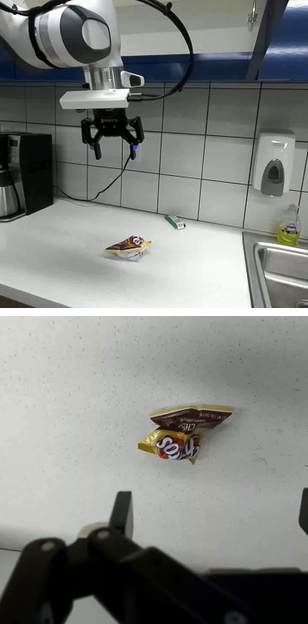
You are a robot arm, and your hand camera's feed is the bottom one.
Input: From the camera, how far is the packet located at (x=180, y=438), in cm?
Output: 49.1 cm
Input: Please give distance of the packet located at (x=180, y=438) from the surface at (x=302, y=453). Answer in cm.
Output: 22.0 cm
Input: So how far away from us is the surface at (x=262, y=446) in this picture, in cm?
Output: 53.3 cm
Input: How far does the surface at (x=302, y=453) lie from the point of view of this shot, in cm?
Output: 53.6 cm
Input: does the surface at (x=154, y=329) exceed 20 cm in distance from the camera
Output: Yes
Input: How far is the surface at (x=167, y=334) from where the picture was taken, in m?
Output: 0.442 m
